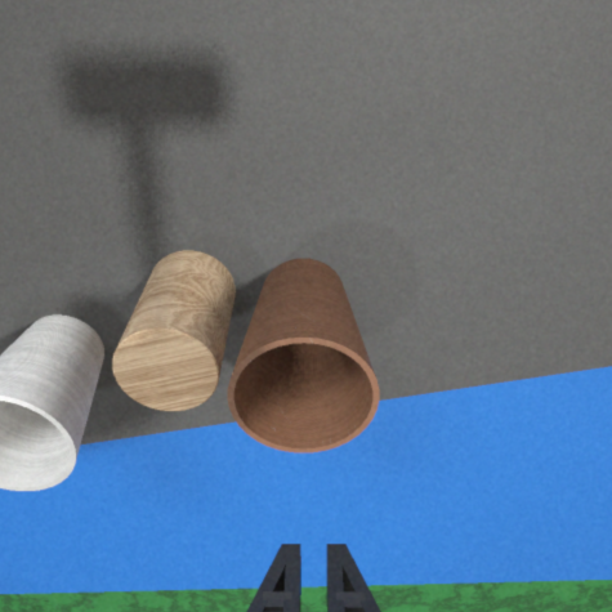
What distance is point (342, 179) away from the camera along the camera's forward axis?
307mm

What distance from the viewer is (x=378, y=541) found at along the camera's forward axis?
47.4cm

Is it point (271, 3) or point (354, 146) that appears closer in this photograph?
point (271, 3)

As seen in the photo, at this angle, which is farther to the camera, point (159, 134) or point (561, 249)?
point (561, 249)

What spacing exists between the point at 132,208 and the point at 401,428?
235mm

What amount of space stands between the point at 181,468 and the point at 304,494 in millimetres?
98

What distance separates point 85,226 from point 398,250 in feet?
0.58

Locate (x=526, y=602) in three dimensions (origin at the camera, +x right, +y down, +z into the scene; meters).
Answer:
(0.780, 1.048, 1.984)

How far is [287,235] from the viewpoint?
324mm

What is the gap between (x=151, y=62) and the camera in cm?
27.5

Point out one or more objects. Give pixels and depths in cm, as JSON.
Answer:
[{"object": "cup", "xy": [303, 376], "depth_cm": 31.9}, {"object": "cylinder", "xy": [177, 334], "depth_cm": 26.1}]

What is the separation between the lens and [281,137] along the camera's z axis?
29.4 centimetres

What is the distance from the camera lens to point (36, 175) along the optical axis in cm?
30.5

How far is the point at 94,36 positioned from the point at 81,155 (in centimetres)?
5.9

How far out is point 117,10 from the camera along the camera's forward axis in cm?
26.4

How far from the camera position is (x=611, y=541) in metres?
0.47

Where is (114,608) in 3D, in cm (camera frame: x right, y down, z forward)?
(-68.7, 108.3, 199.8)

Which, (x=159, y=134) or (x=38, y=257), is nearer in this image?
(x=159, y=134)
